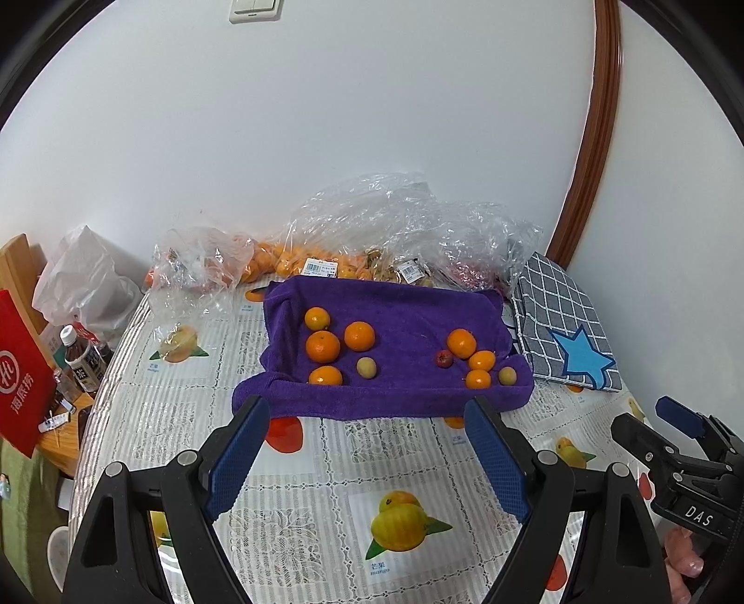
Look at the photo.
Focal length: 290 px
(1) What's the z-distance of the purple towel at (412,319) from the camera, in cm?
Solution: 43.7 cm
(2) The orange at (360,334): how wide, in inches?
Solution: 1.6 in
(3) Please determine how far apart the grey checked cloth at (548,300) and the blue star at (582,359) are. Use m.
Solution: 0.142 m
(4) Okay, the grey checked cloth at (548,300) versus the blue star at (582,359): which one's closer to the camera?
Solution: the blue star
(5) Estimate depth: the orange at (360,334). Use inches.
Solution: 14.3 in
